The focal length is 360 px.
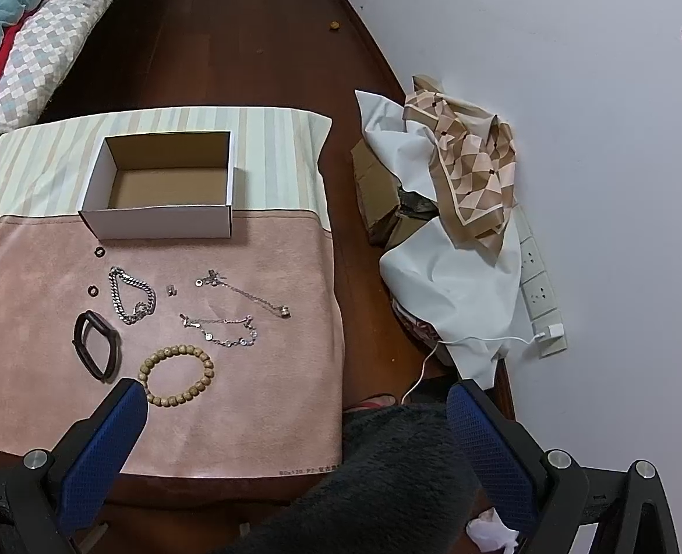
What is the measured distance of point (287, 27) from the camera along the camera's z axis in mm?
1429

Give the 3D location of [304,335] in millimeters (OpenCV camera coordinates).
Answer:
(-40, 66, 402)

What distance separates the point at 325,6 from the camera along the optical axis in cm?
162.2

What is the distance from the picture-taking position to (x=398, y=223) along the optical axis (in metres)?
0.846

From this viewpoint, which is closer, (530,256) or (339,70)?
(530,256)

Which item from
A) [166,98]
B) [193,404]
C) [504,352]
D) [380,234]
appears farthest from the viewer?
[166,98]

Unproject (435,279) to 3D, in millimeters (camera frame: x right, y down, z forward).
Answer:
(221, 6, 815)

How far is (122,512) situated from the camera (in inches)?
22.84

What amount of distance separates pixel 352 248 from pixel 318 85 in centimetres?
73.2

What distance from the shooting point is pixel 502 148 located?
78.9 centimetres

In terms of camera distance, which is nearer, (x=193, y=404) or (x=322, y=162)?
(x=193, y=404)

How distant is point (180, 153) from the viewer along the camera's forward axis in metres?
0.427

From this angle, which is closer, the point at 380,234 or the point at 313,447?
the point at 313,447

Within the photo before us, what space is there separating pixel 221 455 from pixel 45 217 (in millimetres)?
395

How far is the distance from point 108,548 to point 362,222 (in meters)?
1.117

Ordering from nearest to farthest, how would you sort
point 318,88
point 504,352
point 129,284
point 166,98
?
point 129,284, point 504,352, point 166,98, point 318,88

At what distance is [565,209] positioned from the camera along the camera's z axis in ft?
2.127

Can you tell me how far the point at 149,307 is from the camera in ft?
1.195

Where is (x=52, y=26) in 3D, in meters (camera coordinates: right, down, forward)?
(-0.696, -0.648, 0.507)

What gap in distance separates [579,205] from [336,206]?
2.185 feet

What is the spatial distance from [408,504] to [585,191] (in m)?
0.657

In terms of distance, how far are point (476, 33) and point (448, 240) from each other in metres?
0.602

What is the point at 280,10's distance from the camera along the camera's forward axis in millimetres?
1505
